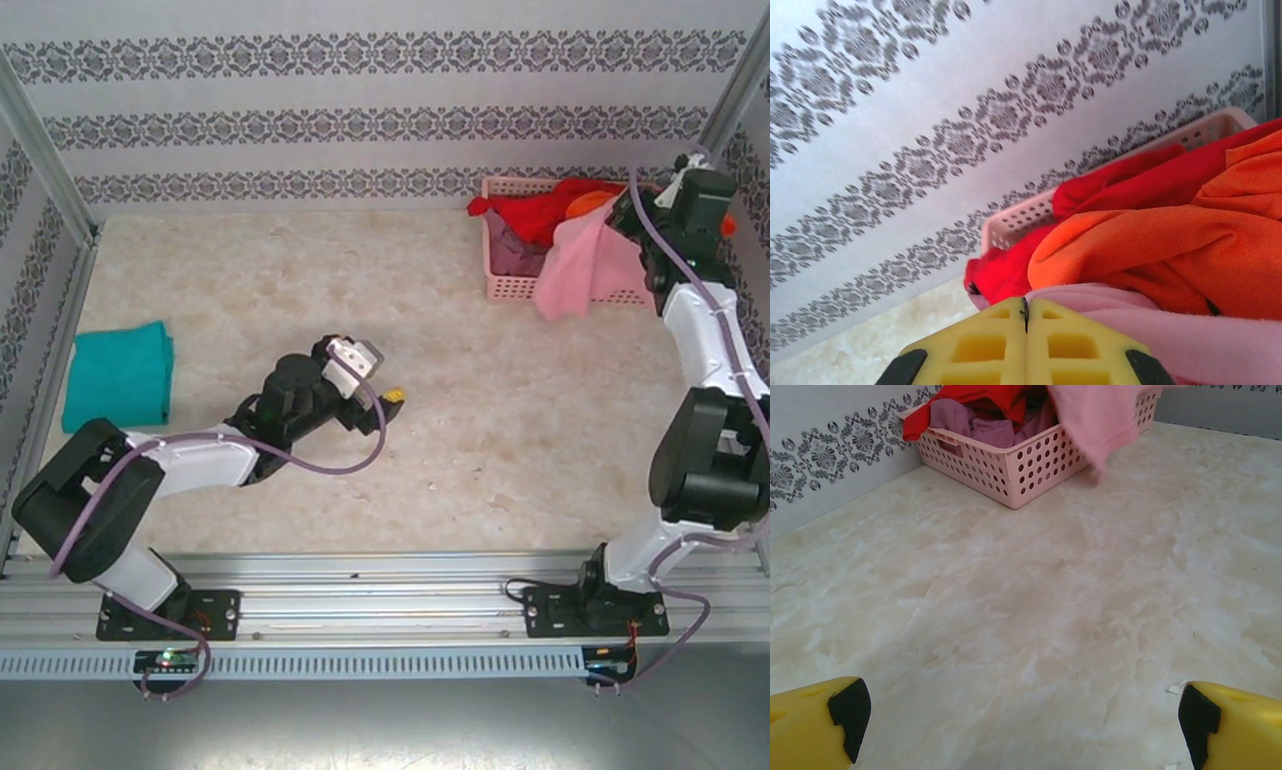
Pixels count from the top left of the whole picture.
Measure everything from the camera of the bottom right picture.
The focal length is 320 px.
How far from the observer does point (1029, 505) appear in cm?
40.2

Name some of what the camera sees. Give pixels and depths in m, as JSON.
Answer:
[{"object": "table", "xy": [1034, 627], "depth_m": 0.269}]

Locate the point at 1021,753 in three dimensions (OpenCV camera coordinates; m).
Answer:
(0.001, 0.111, 0.201)

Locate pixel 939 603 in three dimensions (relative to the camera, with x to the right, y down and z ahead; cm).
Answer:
(-7.7, 2.2, 30.2)

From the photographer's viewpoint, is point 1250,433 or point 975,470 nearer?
point 975,470

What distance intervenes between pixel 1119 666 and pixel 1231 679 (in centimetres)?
7.6

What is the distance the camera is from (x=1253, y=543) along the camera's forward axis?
30.6 centimetres

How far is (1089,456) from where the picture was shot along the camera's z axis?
383 mm

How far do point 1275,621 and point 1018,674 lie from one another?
20.5cm

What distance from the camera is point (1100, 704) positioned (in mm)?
216

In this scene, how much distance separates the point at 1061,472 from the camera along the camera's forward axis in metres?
0.417

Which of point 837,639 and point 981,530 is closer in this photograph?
point 837,639

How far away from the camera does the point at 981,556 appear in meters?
0.344

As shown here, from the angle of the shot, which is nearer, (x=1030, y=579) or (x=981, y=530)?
(x=1030, y=579)

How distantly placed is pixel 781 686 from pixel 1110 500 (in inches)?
15.11

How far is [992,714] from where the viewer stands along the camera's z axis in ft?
0.722

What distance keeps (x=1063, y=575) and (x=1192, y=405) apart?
0.467m

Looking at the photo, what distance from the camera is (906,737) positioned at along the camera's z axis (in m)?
0.217
